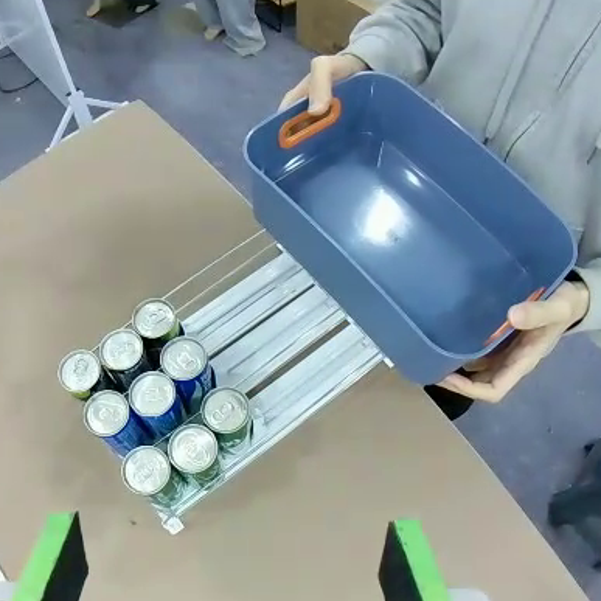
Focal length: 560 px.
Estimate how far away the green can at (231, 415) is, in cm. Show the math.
Actual size ~ 4.9 cm
Endpoints: (210, 428), (249, 404)
Apparent size = sqrt((249 - 210)**2 + (428 - 404)**2) = 46 px
Distance from the camera = focal length * actual size / apparent size = 560 * 4.9 / 46 = 59.7 cm
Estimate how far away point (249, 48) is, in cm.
211.8
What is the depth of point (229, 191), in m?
0.852
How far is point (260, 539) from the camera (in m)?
0.669
